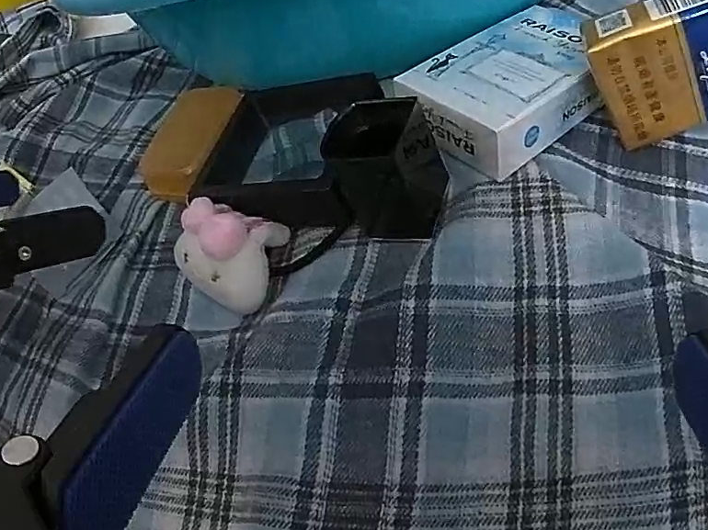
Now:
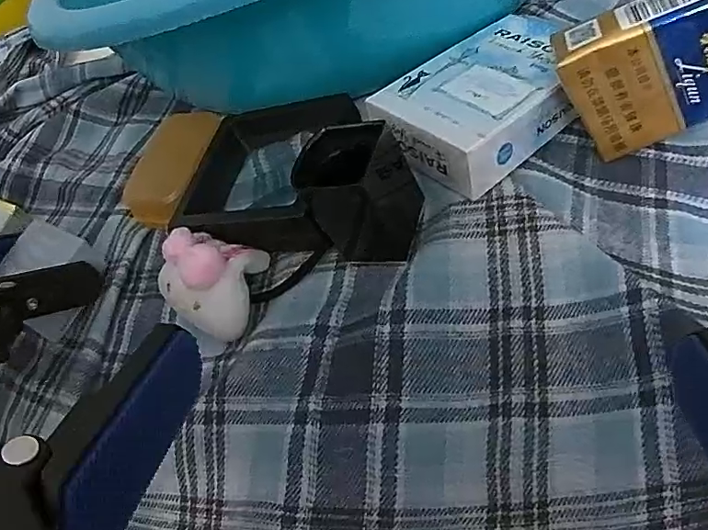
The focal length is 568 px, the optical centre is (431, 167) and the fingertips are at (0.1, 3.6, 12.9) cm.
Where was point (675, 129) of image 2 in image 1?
[696, 121]
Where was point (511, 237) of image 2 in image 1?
[536, 218]
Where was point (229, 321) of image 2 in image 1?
[247, 293]
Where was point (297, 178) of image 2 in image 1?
[326, 149]
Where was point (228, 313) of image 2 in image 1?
[247, 285]
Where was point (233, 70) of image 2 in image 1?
[256, 46]
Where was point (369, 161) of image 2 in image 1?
[400, 136]
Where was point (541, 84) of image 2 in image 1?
[568, 70]
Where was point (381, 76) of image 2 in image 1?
[406, 58]
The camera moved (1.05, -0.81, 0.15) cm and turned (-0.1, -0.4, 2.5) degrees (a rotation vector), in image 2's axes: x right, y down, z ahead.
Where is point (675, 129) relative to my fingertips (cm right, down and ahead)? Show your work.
Same point in image 1: (696, 121)
Lens distortion: too large to triangulate
Depth ~ 19.6 cm
Right of the camera ~ 9.0 cm
Down from the camera ~ -1.4 cm
From the fingertips = (right, down, depth) - fingertips = (9.0, -1.4, 19.6) - (0.1, 3.6, 12.9) = (8.9, -5.0, 6.7) cm
Between the fingers? no
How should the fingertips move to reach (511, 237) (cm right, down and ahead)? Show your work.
Same point in image 1: (536, 218)
Lens distortion: small
Corrected for the turn = (536, 218) rotated by (0.1, 0.4, -2.5) degrees = (542, 212)
Disparity in x = 542 - 511 = 31 px
Pixels from centre = 542 - 431 = 111 px
Depth = (focal length * move right - pixels from centre * move ahead) / disparity = (568 * 1.05 - 111 * 0.15) / 31 = (596.4 - 16.65) / 31 = 579.75 / 31 = 18.7 cm
Right of the camera = (x - centre x) * depth / focal length = (511 - 431) * 18.7 / 568 = 2.6 cm
Down from the camera = (y - centre y) * depth / focal length = (237 - 167) * 18.7 / 568 = 2.3 cm
From the fingertips = (right, down, depth) - fingertips = (2.6, 2.3, 18.7) - (0.1, 3.6, 12.9) = (2.5, -1.3, 5.8) cm
Between the fingers? no
